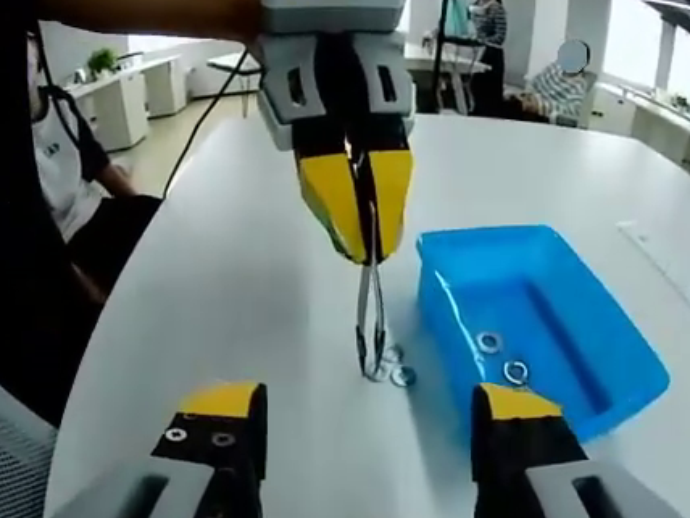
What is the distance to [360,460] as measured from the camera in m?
0.163

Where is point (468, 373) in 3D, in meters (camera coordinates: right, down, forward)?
(0.065, 0.063, 0.169)

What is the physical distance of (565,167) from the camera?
0.484 metres

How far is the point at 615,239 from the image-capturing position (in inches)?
12.55

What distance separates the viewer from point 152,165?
231.5 cm

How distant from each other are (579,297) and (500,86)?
2.308m

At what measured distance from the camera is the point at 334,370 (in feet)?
0.692

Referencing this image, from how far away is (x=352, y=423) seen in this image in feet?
0.595

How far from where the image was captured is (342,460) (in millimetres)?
163

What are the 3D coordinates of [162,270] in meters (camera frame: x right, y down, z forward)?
(-0.169, 0.013, 0.282)

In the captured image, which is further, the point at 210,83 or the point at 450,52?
the point at 210,83

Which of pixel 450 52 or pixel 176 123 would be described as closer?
pixel 450 52

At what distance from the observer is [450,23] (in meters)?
1.437

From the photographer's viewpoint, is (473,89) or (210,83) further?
(210,83)

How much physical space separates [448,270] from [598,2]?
4770 millimetres

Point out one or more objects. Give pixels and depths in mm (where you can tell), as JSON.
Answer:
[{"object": "loose washer", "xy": [403, 373], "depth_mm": 207}, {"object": "tweezers", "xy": [373, 302]}]

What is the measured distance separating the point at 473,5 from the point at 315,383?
194.8 cm

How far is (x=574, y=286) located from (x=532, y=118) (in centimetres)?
205.1
